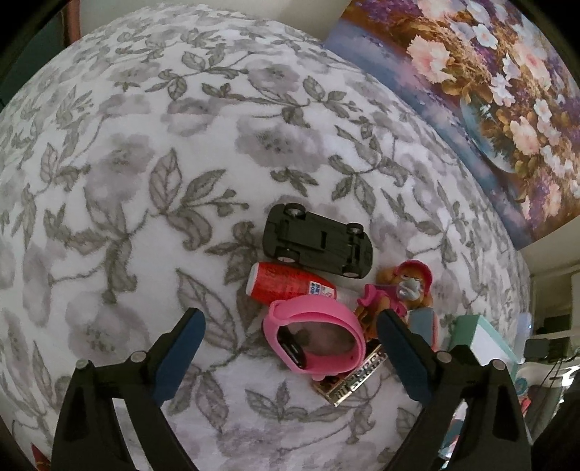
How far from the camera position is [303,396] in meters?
0.13

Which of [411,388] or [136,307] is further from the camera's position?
[136,307]

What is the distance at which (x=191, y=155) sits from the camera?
5.68 inches

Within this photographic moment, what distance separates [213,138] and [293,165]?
0.222 ft

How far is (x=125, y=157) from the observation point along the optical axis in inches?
5.02

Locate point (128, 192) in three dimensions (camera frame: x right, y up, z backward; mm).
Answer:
(-114, 40, -124)

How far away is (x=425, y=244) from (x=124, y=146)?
287 mm

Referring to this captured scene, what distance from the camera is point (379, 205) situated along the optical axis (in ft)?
0.61

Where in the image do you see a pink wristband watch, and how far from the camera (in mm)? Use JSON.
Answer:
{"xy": [314, 339], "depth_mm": 141}

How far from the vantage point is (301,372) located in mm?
122

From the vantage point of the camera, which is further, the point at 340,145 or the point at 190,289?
the point at 340,145

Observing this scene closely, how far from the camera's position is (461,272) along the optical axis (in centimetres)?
20.8

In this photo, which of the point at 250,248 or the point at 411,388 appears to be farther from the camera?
the point at 250,248

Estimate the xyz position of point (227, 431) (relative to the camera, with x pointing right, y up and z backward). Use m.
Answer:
(-0.042, -0.123, -0.108)

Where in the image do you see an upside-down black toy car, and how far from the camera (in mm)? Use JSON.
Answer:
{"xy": [319, 245], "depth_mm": 132}

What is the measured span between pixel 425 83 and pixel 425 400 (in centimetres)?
39.2

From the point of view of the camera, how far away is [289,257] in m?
0.12

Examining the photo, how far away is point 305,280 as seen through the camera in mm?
130

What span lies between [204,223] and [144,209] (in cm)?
4.5

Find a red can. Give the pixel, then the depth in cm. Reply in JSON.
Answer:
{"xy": [286, 284], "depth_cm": 12.5}
